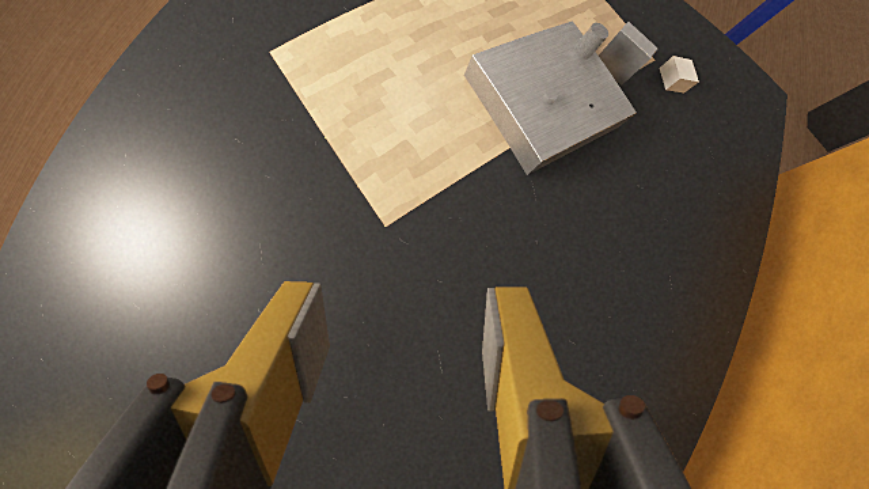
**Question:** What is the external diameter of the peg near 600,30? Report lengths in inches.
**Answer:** 0.8

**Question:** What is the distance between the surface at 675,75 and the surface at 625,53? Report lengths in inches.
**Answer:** 3.5

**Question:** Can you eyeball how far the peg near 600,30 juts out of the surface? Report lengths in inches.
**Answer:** 1.6

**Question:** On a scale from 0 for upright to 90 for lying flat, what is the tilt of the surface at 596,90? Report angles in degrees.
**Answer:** 90

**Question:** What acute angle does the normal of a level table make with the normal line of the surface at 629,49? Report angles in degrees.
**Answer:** 89

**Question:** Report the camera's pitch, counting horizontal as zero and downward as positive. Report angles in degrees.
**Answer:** 77

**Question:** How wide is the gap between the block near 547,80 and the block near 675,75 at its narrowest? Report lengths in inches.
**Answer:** 4.1

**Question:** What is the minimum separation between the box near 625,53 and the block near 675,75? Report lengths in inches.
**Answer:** 2.2

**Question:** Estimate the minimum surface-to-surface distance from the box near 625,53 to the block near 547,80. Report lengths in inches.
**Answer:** 1.0

